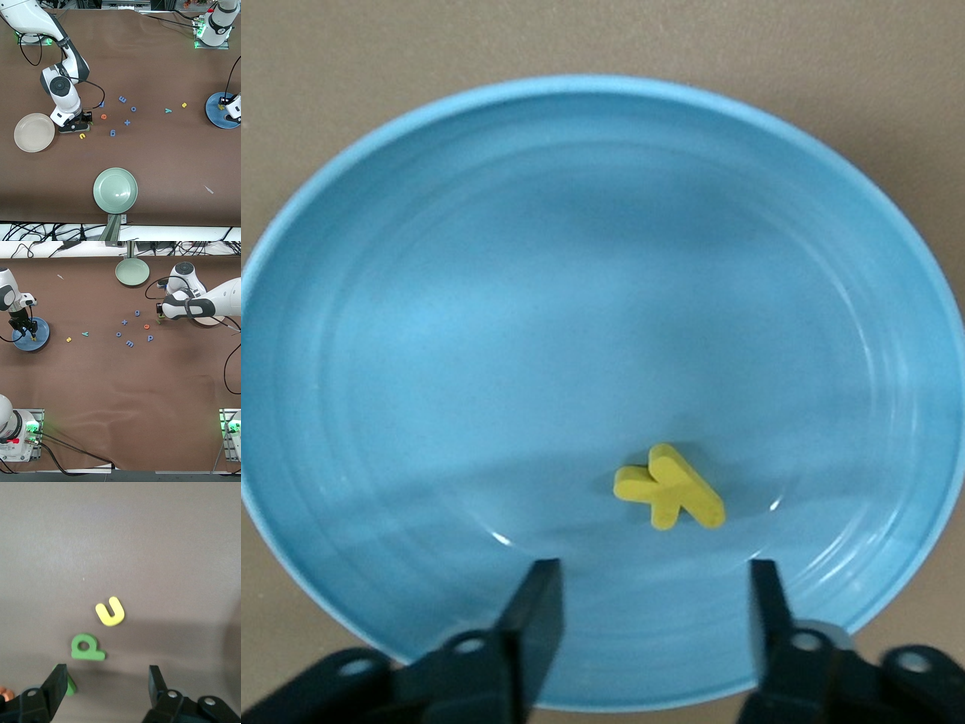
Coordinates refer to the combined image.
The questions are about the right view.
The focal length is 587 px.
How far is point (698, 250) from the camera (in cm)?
15.5
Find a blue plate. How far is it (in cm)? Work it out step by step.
Pixel: (431, 330)
Endpoints: (243, 272), (952, 508)
Size in the image = sqrt((952 - 243)^2 + (508 - 272)^2) = 747 px
Real size: about 19.0 cm
Depth = focal length * real size / size in the image = 587 * 19.0 / 747 = 14.9 cm
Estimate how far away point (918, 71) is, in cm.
14.4
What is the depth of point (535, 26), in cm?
13.4
